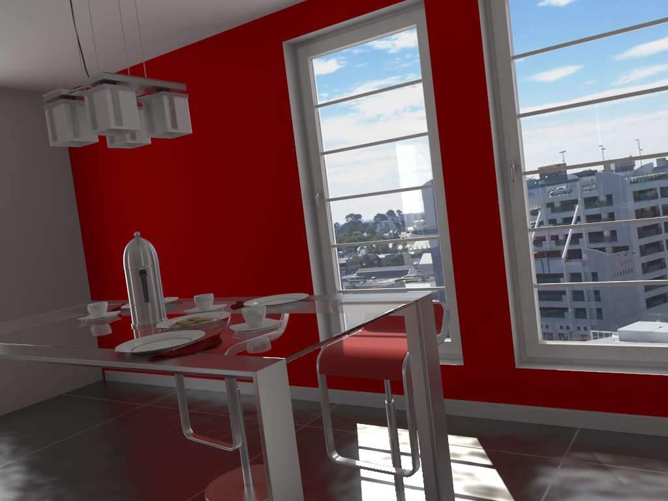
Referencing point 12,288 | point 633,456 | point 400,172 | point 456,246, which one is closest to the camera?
point 633,456

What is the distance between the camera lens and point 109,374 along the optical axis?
5.21 metres

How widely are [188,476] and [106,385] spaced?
240cm

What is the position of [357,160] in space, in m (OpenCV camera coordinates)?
(0.15, -0.58, 3.70)

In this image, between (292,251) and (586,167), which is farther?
(292,251)

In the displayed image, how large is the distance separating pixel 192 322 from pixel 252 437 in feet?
6.66

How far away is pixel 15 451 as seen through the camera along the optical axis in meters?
3.69

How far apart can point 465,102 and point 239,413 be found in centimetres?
201

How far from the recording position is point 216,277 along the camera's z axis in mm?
4348

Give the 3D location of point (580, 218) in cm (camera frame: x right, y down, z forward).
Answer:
(128, -16, 302)

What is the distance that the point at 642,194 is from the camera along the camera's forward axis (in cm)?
285

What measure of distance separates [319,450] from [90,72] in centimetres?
343

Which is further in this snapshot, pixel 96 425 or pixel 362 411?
pixel 96 425

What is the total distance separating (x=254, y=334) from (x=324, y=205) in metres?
2.51

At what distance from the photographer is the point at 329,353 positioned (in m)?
2.27

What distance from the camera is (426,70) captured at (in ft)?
11.0

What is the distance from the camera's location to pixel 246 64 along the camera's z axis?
12.9ft

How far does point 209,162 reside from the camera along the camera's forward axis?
4.24m

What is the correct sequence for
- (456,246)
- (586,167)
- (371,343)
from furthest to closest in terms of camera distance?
(456,246) > (586,167) > (371,343)

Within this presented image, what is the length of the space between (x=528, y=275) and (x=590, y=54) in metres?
1.17

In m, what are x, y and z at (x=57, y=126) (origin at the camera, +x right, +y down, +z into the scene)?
(-0.83, -0.37, 1.72)

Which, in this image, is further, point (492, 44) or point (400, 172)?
point (400, 172)

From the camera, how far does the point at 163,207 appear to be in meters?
4.57
